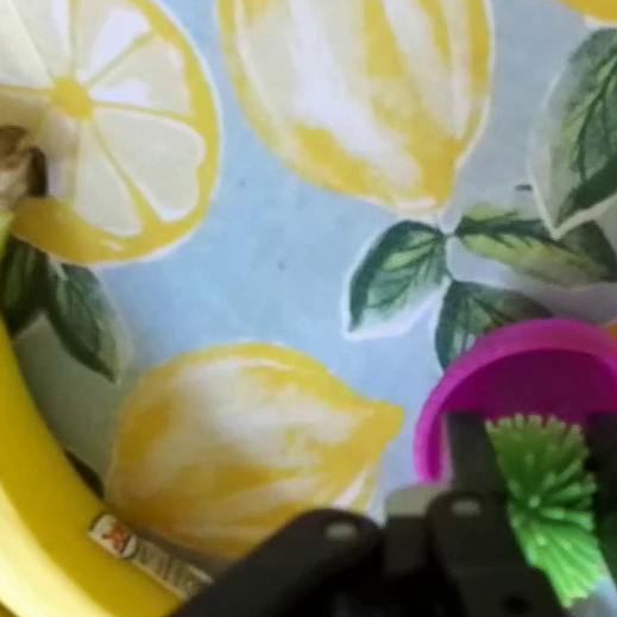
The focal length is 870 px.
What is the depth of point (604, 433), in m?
0.160
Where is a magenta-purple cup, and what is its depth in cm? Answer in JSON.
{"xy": [541, 371], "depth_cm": 19.8}
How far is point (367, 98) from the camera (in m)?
0.208
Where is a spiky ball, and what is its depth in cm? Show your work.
Location: (546, 511)
Edges: (530, 414), (577, 600)
Apparent size = √((577 − 530)² + (600 − 414)²) = 192 px
True size ≈ 3.6 cm
Distance from the camera = focal length × true size ÷ apparent size = 870 × 3.6 ÷ 192 = 16.3 cm
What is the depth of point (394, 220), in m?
0.218
